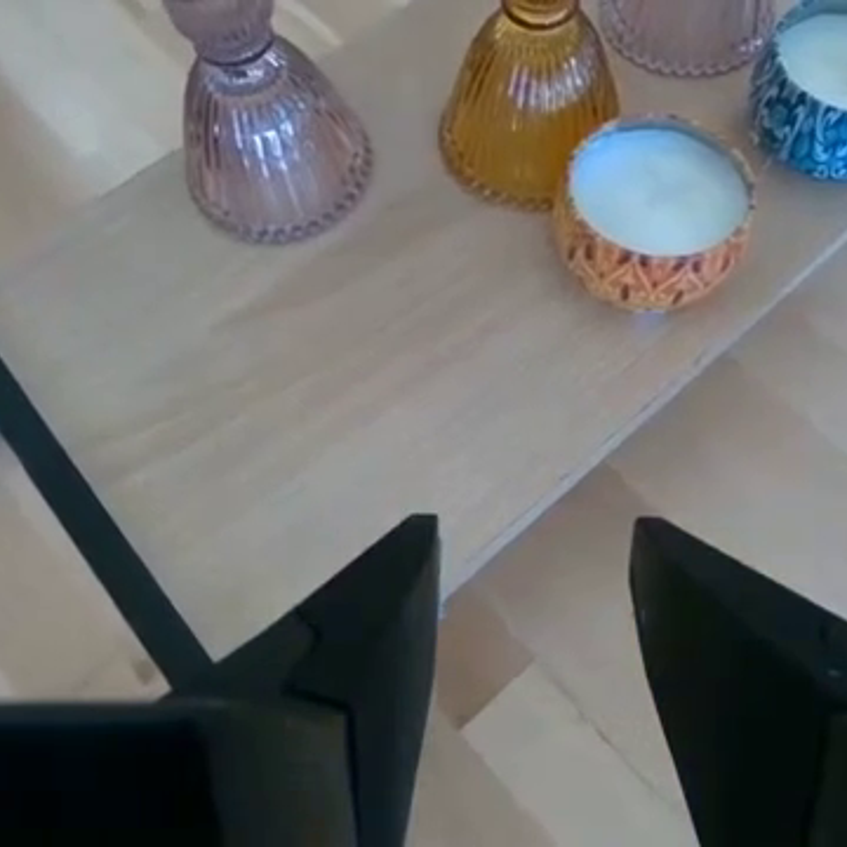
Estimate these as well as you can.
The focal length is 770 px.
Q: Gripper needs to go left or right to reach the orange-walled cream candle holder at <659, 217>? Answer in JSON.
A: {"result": "right"}
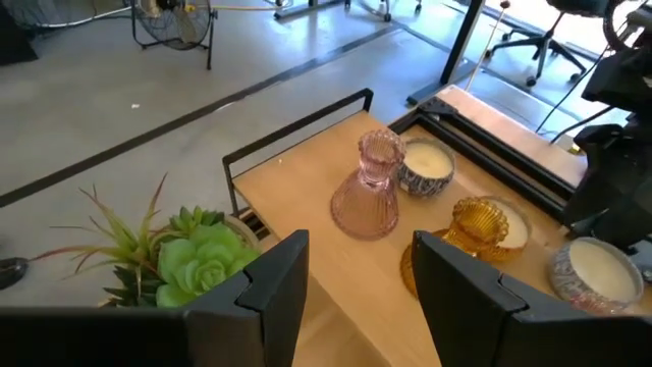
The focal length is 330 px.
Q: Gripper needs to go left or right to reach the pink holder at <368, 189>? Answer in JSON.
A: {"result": "right"}
